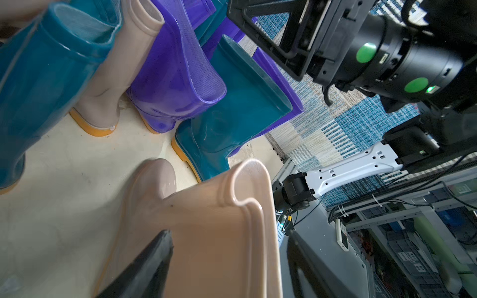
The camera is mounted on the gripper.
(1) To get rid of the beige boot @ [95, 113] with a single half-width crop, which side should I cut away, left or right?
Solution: left
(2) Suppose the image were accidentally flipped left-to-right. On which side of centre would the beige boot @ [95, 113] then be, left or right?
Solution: right
